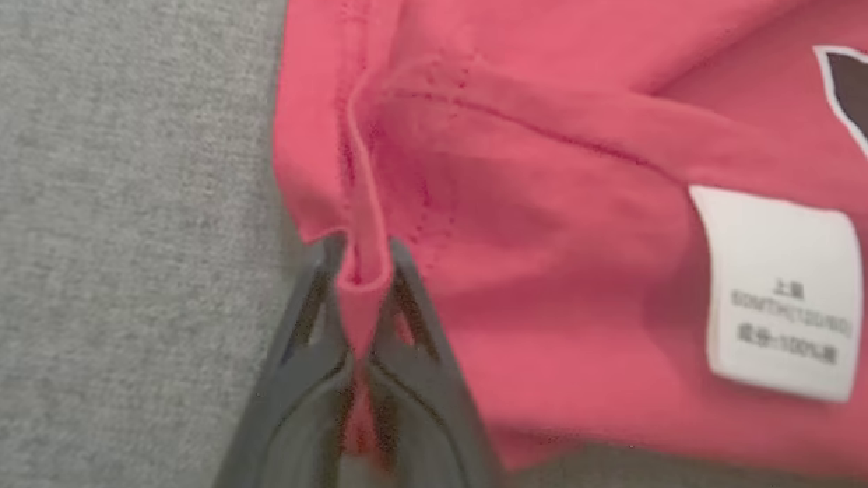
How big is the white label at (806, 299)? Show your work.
Actual size ~ 2.3 cm
Endpoints: (710, 284), (862, 309)
Apparent size = sqrt((862 - 710)**2 + (309 - 284)**2) = 154 px
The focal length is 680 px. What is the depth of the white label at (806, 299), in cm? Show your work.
Distance from the camera = focal length * actual size / apparent size = 680 * 2.3 / 154 = 10.2 cm
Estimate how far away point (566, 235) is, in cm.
10.0
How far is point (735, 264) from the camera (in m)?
0.099
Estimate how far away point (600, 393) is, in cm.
9.8
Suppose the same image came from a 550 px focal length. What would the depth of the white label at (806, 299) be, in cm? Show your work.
Distance from the camera = focal length * actual size / apparent size = 550 * 2.3 / 154 = 8.2 cm
